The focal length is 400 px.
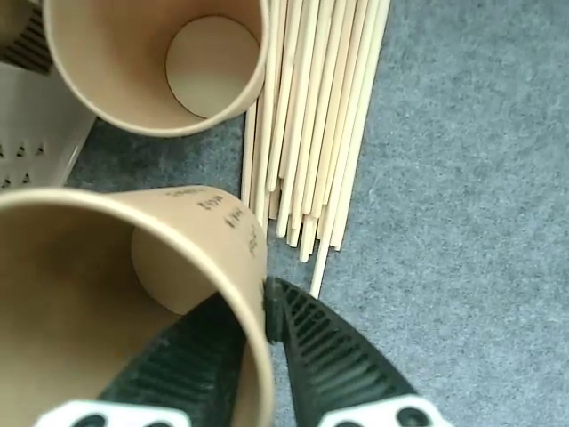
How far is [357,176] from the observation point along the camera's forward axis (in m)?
0.236

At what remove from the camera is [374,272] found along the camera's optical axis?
9.73 inches

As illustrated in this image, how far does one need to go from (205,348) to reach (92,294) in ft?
0.237

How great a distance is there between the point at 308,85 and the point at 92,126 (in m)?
0.120

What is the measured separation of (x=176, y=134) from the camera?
13.8 centimetres

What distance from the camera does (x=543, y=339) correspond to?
264 millimetres

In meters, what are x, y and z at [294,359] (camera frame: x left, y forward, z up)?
(0.000, 0.095, -0.035)

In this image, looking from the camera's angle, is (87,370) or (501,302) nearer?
(87,370)

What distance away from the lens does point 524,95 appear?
0.770ft

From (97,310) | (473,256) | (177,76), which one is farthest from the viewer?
(473,256)

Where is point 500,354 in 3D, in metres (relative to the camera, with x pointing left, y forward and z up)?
(-0.135, 0.264, -0.092)

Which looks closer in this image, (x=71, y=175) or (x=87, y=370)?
(x=87, y=370)

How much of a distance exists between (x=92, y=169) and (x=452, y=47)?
213mm

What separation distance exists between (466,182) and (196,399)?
0.210 meters

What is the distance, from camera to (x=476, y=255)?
0.250 meters

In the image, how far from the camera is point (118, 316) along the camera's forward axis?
153 mm

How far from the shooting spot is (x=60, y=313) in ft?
0.432

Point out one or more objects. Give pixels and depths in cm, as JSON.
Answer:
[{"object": "paper cup", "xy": [98, 268], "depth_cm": 15.0}, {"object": "wooden chopsticks", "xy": [310, 134], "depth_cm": 21.8}]
